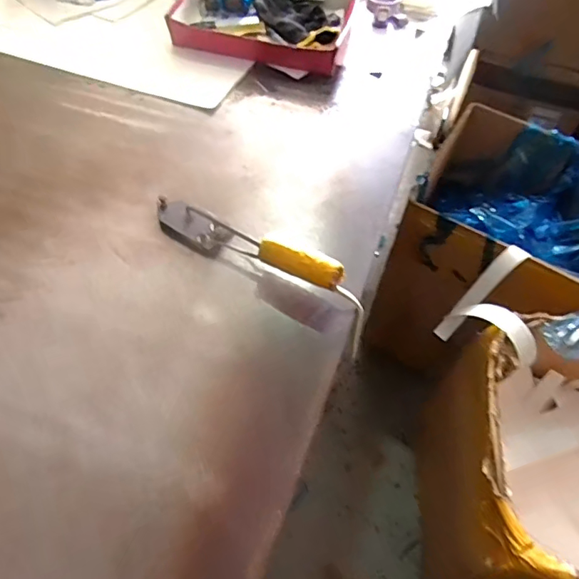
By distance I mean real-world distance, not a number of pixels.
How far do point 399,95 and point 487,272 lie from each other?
38.4 cm

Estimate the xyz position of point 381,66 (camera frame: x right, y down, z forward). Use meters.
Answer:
(0.168, -0.403, 0.898)

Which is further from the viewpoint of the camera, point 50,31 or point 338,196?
point 50,31

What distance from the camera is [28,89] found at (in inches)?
32.16

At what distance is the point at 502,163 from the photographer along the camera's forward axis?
1.237 m

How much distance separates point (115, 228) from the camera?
65.3 centimetres

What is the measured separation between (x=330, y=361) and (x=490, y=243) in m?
0.567

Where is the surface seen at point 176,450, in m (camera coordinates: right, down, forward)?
(-0.112, 0.159, 0.490)

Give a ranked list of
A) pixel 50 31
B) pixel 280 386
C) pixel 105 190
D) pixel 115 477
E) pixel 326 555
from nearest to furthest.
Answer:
1. pixel 115 477
2. pixel 280 386
3. pixel 105 190
4. pixel 50 31
5. pixel 326 555

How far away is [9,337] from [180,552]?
306mm

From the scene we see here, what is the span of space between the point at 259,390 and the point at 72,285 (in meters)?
0.263

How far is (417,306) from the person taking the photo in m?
1.198

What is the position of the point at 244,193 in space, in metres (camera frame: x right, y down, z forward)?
(-0.063, -0.135, 0.703)

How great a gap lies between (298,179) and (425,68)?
384 millimetres

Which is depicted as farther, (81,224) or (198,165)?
(198,165)

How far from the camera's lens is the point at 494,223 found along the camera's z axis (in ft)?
3.937

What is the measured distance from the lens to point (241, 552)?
443 millimetres

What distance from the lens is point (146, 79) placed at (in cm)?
84.6

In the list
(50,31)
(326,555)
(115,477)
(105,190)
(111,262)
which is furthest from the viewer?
(326,555)

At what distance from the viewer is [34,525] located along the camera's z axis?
0.446 metres

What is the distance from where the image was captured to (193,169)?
2.401 feet

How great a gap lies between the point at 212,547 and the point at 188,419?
0.406 feet
